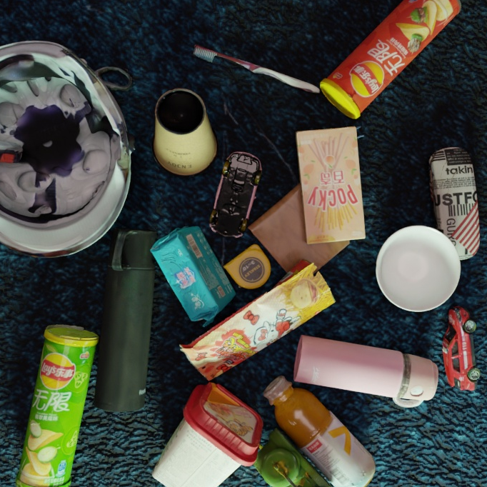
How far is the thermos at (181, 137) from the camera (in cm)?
86.3
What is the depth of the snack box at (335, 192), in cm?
91.2
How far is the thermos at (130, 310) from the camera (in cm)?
88.2
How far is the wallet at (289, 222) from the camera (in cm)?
93.6
